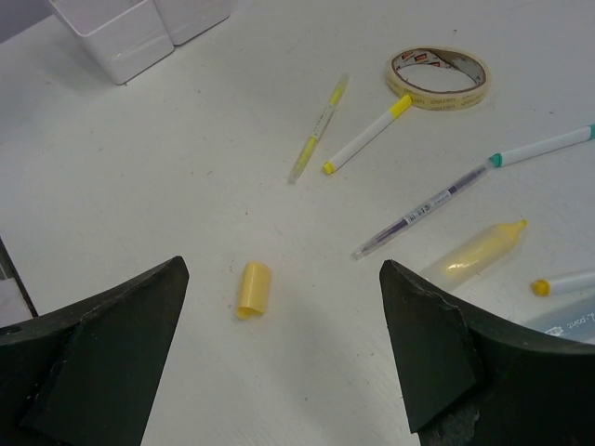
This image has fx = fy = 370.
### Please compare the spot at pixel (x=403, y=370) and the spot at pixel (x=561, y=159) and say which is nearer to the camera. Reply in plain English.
The spot at pixel (x=403, y=370) is closest.

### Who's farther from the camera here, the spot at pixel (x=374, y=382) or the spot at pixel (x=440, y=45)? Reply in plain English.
Farther: the spot at pixel (x=440, y=45)

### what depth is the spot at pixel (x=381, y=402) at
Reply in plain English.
Close to 25.6 cm.

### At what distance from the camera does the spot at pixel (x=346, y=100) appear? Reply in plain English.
About 39.5 cm.

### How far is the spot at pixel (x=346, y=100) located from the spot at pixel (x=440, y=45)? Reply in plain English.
I'd say 13.5 cm.

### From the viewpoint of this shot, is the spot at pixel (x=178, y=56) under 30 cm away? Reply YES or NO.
NO.

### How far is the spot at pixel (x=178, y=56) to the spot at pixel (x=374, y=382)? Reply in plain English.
Straight line: 45.0 cm.

